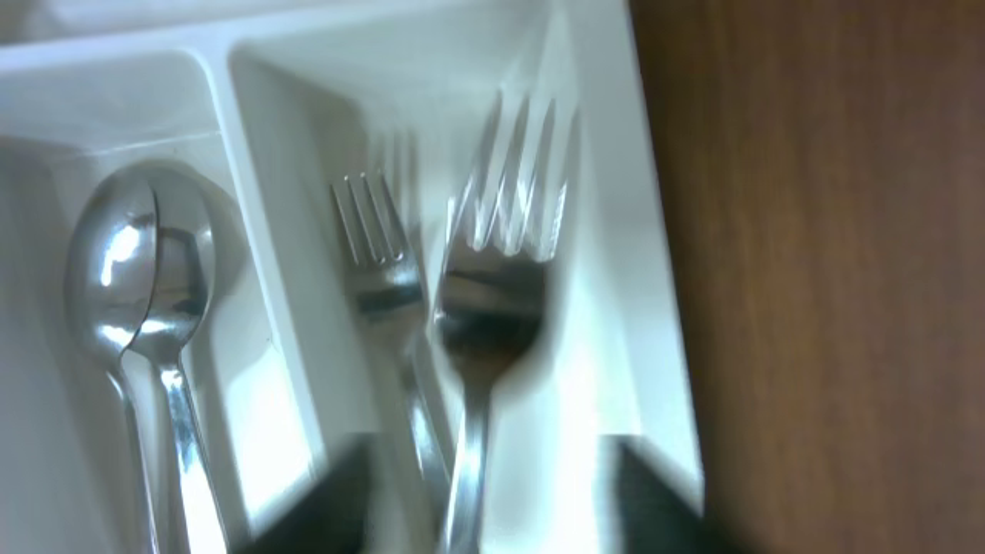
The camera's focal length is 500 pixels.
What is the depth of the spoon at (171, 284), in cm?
18.3
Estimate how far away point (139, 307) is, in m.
0.169
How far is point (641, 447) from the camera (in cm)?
17.0
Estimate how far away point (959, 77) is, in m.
0.241
